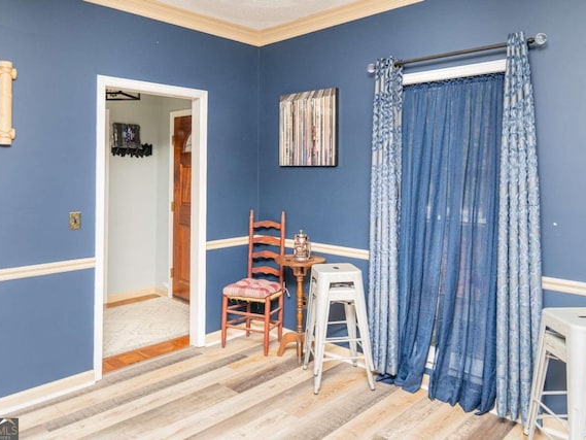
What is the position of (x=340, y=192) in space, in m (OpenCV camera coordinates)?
(0.36, -0.21, 3.59)

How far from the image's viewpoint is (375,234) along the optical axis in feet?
10.6

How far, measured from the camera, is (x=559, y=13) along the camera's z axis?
2.53m

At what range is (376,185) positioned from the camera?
10.5 ft

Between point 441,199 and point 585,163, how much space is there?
0.80m

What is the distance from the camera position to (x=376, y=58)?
10.9 feet

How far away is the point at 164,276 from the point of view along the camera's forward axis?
209 inches

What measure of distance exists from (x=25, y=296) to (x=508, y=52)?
3122 mm

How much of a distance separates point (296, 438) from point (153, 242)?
11.2 feet

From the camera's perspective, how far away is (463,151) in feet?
9.51

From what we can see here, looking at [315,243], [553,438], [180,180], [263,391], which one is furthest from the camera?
[180,180]

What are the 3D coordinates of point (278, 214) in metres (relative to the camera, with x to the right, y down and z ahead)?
(-0.13, -0.04, 4.06)

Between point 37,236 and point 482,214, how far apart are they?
2.69 metres

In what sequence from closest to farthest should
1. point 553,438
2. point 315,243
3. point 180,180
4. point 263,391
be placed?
1. point 553,438
2. point 263,391
3. point 315,243
4. point 180,180

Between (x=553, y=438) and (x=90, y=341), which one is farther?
(x=90, y=341)

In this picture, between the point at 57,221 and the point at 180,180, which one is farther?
the point at 180,180

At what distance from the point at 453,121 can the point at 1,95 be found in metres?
2.67

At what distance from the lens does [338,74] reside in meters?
3.56

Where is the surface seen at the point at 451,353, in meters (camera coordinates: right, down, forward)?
(0.99, 0.84, 2.96)

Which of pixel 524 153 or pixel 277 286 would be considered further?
pixel 277 286

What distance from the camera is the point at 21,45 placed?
2712mm

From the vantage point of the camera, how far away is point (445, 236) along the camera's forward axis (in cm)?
299

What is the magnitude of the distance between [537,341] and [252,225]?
233 cm
